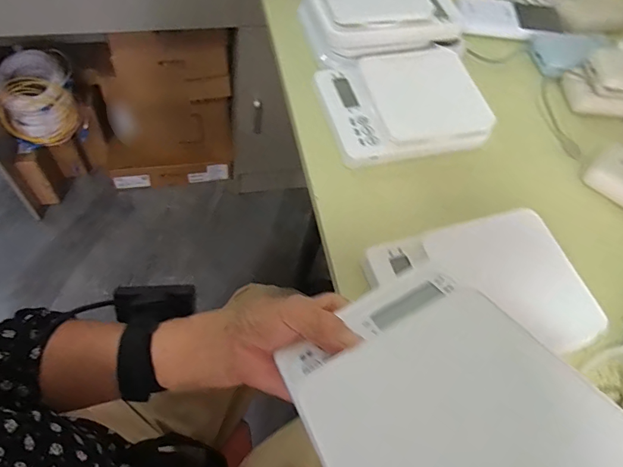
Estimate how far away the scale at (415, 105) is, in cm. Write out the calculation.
Edges: (327, 119), (482, 95)
Actual span ≈ 17.7 cm
Apparent span = √((482 - 327)² + (119 - 95)²) = 157 px
Focal length ≈ 430 px
Distance from the camera = focal length · actual span / apparent span = 430 · 17.7 / 157 = 48.5 cm
